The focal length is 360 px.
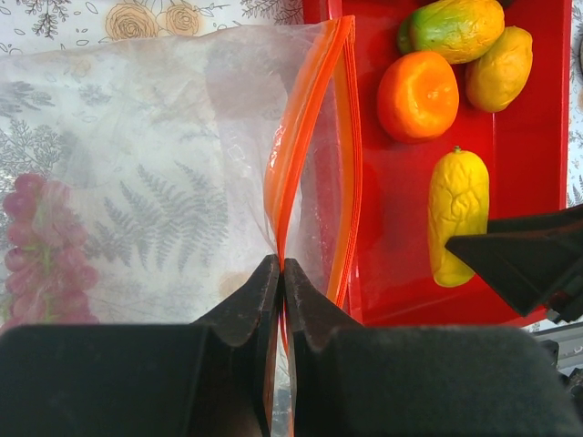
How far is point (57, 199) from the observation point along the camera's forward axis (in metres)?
0.275

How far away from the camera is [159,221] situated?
0.306 meters

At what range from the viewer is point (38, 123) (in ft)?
0.871

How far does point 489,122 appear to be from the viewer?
43.8 centimetres

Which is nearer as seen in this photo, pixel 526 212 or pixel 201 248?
pixel 201 248

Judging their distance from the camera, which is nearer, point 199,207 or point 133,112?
point 133,112

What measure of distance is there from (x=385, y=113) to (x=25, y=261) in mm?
330

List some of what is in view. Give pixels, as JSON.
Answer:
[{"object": "clear zip-top bag", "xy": [146, 182]}, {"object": "orange-red zipper", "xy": [282, 173]}]

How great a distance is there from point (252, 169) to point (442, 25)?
22.2 centimetres

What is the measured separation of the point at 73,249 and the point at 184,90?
0.159m

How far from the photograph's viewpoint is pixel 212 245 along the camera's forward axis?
0.326m

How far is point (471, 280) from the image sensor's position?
450mm

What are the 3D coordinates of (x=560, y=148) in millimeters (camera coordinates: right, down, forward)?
(304, -80, 388)

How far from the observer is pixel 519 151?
1.392 feet

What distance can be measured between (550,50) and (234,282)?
419 millimetres

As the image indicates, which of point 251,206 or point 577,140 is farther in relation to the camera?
point 577,140

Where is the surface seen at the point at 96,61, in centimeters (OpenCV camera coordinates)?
(-14.7, -12.5, 27.6)

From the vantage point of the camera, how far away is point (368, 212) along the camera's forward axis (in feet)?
1.253
